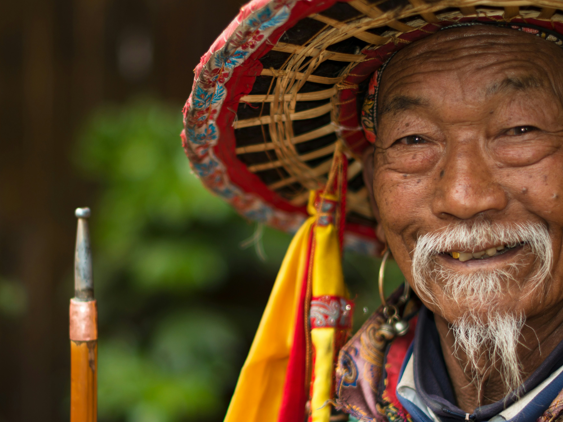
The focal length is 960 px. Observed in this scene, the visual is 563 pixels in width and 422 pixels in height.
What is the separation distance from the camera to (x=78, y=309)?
1.59 metres

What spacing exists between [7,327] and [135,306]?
0.72 metres

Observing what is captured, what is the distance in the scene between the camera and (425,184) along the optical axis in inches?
66.8

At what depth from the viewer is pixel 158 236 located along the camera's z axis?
154 inches

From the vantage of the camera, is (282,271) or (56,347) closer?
(282,271)

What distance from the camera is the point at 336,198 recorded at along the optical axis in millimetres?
1903

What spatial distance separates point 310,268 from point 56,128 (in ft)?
9.09

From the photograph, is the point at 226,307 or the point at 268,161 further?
the point at 226,307

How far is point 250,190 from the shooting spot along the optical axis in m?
2.08

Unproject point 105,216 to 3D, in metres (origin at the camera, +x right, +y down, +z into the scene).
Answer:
(-0.74, 0.03, 4.02)

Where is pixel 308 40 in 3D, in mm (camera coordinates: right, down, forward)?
(46, -298, 1699)

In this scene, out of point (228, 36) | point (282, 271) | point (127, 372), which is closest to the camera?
point (228, 36)

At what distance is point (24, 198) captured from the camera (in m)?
4.33

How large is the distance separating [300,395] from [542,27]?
0.79 metres

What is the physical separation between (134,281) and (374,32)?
8.11 ft

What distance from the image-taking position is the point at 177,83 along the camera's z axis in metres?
4.53

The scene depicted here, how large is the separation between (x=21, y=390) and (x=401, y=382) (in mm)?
2899

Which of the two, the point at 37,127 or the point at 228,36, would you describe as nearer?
the point at 228,36

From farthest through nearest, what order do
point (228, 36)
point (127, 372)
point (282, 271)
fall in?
point (127, 372) → point (282, 271) → point (228, 36)

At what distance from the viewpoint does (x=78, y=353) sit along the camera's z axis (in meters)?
1.59

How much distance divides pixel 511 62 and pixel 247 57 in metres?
0.45

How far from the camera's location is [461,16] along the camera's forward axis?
164 cm

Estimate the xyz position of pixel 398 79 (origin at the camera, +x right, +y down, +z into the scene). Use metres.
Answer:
(0.21, -0.24, 1.75)
